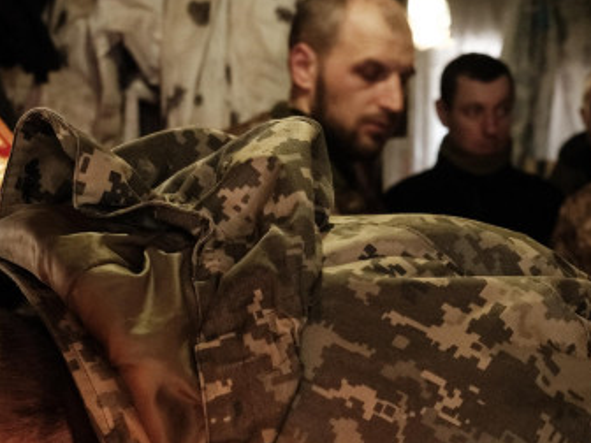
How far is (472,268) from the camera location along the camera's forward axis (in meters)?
1.29

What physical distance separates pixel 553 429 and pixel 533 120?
24.7ft

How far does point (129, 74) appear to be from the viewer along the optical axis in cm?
427

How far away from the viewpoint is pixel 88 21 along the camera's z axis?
13.8 feet

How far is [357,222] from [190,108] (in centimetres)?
290

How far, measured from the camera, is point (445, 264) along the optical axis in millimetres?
1247

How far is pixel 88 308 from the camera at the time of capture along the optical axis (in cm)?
111

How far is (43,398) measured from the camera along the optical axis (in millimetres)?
1166

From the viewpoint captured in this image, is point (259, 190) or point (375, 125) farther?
point (375, 125)

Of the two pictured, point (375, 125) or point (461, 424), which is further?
point (375, 125)

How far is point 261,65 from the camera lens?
13.9 feet

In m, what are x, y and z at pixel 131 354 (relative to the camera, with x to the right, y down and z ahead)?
(-0.13, 0.10, 1.09)

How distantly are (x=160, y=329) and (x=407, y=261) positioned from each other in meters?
0.24

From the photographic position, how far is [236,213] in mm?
1153

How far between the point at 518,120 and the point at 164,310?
7.58m

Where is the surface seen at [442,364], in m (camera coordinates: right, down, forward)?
(0.12, 0.12, 1.12)

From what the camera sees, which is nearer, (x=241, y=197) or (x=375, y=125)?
(x=241, y=197)

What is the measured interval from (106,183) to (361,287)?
9.0 inches

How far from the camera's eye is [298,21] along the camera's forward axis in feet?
12.4

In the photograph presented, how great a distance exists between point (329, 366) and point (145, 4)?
3.22 meters

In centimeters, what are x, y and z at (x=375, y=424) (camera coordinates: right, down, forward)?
(6, 16, 110)
